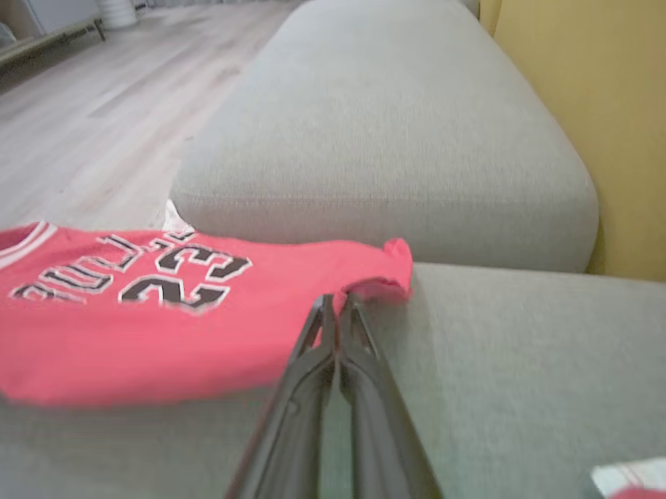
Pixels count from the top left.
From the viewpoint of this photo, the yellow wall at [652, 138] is 360 mm away.
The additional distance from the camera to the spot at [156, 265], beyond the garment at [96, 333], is 74 mm.
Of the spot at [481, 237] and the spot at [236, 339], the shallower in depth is the spot at [236, 339].
